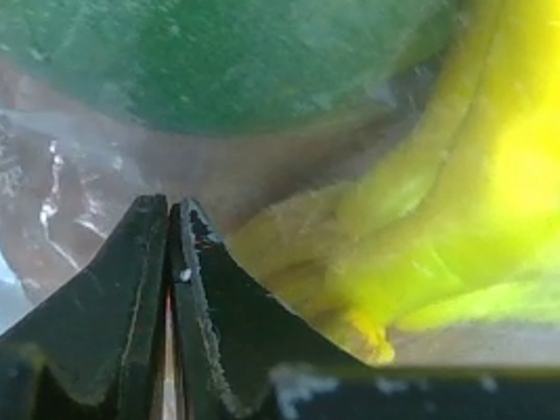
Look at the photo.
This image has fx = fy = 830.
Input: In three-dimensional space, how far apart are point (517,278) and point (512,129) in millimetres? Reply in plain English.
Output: Best guess: 24 millimetres.
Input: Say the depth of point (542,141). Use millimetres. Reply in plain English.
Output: Looks like 118 millimetres.
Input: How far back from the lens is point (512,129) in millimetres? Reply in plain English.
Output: Approximately 121 millimetres.
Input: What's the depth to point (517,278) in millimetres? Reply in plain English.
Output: The depth is 132 millimetres.
